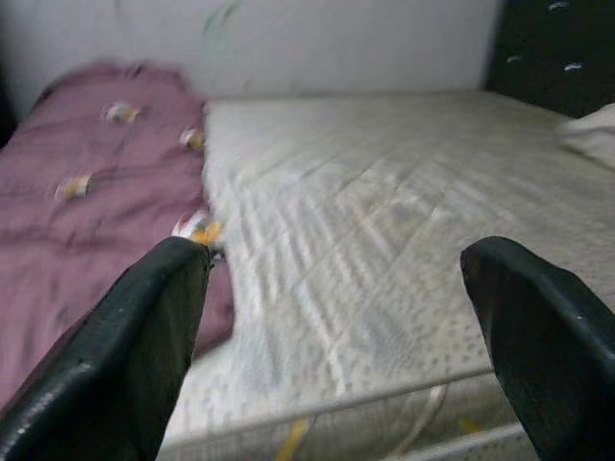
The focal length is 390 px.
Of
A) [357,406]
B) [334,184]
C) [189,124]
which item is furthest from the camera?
[189,124]

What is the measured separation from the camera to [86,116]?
3.504ft

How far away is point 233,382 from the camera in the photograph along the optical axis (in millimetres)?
399

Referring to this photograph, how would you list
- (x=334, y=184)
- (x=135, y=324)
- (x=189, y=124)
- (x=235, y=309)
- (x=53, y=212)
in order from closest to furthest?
1. (x=135, y=324)
2. (x=235, y=309)
3. (x=53, y=212)
4. (x=334, y=184)
5. (x=189, y=124)

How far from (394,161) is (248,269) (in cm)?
52.1

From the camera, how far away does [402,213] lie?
713 mm

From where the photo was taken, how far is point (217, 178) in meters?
0.84

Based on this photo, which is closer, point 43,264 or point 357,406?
point 357,406

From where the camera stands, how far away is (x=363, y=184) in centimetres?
81.9

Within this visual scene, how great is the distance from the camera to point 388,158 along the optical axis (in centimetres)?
95.5

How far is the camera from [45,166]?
2.708 ft

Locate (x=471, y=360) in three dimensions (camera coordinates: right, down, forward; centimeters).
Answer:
(17.9, 14.7, 42.9)

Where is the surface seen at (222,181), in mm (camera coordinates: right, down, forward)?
(-181, -97, 827)

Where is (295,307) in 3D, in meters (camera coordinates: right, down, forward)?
(-0.016, 0.103, 0.496)

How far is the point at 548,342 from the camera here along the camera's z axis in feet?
0.23

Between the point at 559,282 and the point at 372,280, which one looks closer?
the point at 559,282

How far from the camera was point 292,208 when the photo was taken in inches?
28.58

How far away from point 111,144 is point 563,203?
0.99 metres

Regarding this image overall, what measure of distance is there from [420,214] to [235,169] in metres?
0.42

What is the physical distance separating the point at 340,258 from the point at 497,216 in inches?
12.85

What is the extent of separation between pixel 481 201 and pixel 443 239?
186 millimetres

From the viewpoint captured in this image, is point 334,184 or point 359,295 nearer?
point 359,295

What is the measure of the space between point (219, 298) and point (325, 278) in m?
0.15
